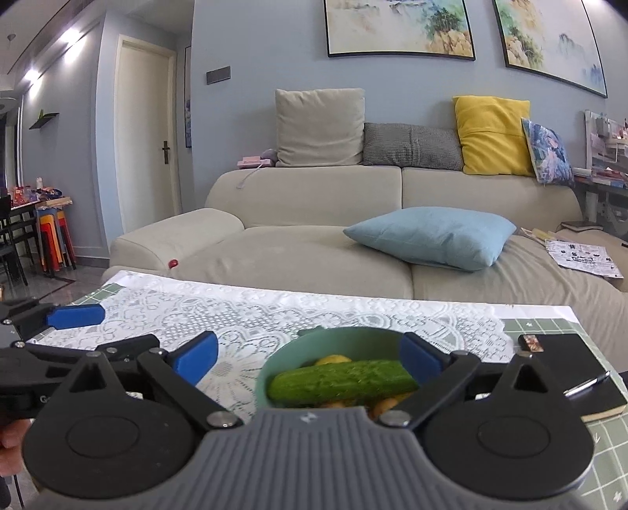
Pixel <158, 71> is at a depth of two hundred twenty-eight centimetres.
In the real scene, pixel <376, 224> and pixel <544, 196> are separated by ninety-six centimetres, point to point.
Depth-wise, of pixel <307, 231> and pixel <112, 97>, the nearer is pixel <307, 231>.
Of pixel <292, 429> and pixel <376, 224>, the lower depth value goes to pixel <292, 429>.
The picture puts pixel <106, 472> at a depth of three centimetres.
Looking through the camera, pixel <544, 196> is about one hundred three centimetres away.
